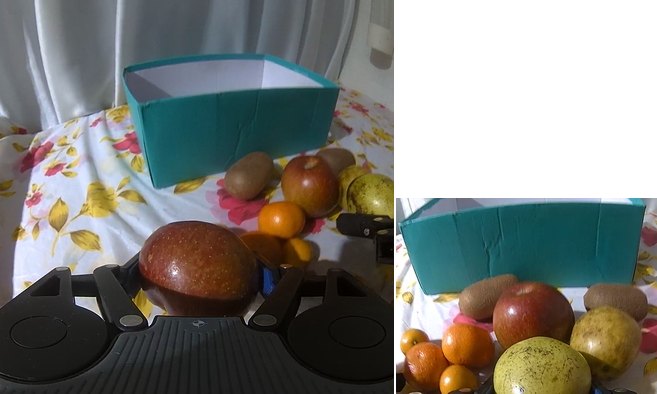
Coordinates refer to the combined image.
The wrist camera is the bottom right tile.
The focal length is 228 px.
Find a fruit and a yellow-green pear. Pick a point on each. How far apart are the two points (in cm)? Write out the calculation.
Fruit: at (533, 315), depth ~ 17.0 cm
Yellow-green pear: at (542, 385), depth ~ 10.2 cm
Difference in the image plane ~ 3.5 cm
Depth difference = 17.0 - 10.2 = 6.8 cm
Distance = sqrt(difference in the image plane**2 + depth difference**2) = sqrt(3.5**2 + 6.8**2) = 7.6 cm
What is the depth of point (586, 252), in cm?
23.6
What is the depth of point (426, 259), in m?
0.241
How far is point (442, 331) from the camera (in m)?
0.235
